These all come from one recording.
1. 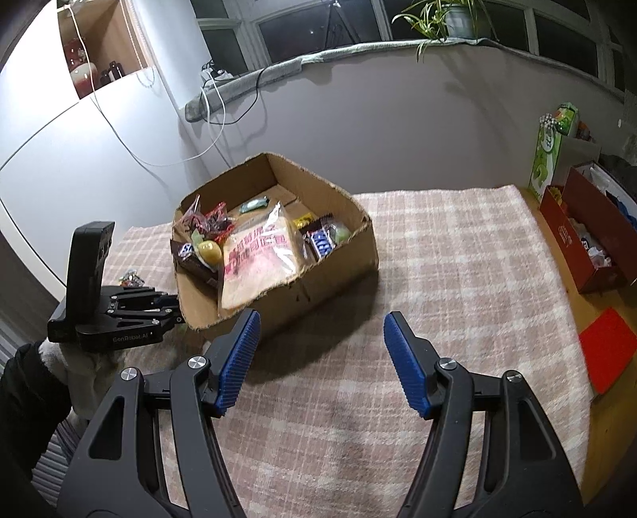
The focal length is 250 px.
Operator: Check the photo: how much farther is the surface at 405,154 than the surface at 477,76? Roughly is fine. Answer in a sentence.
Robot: My estimate is 22cm.
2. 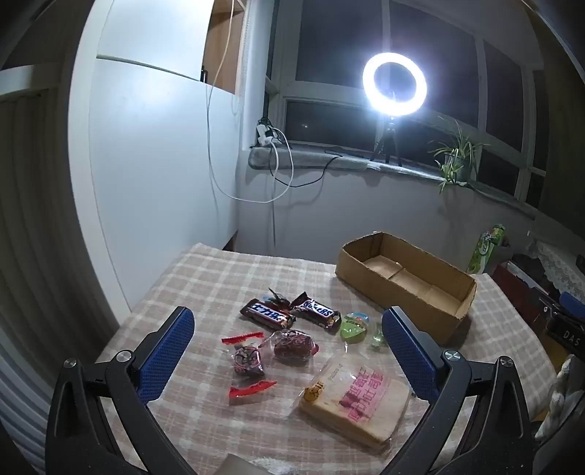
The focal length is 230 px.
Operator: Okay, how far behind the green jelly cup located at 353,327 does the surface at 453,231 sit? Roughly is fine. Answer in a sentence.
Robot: My estimate is 49cm.
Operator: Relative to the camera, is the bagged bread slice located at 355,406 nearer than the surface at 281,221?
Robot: Yes
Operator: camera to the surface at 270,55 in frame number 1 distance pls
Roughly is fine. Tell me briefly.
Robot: 105cm from the camera.
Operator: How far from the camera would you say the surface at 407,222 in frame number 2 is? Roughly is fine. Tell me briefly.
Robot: Approximately 80cm.
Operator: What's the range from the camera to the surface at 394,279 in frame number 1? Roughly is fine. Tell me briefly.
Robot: Depth: 22cm.
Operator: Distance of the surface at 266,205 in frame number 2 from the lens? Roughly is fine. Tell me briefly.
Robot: Roughly 85cm.
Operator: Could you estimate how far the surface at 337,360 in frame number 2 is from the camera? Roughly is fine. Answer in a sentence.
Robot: It's about 22cm away.
